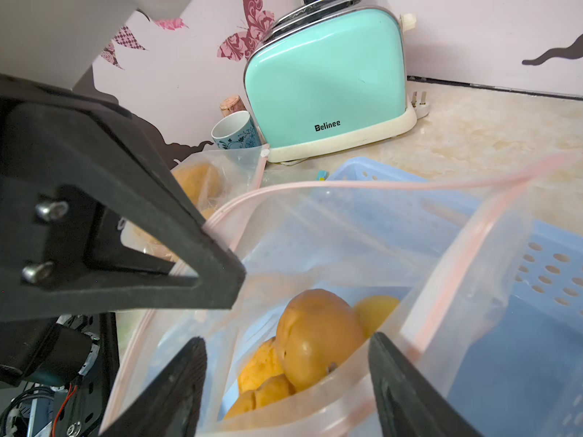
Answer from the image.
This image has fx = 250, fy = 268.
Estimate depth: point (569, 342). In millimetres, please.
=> 204 millimetres.
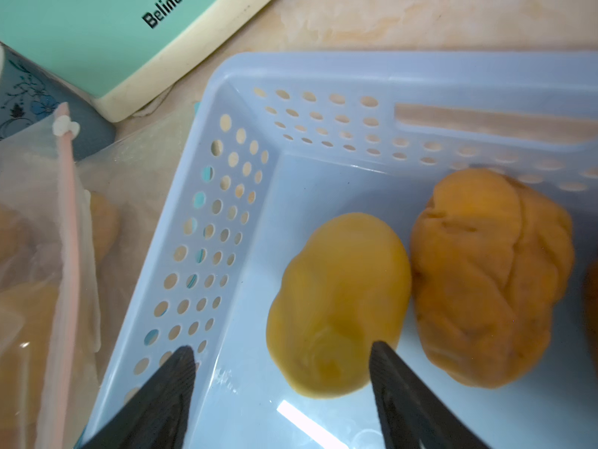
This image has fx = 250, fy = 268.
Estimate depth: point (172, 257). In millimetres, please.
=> 128 millimetres.
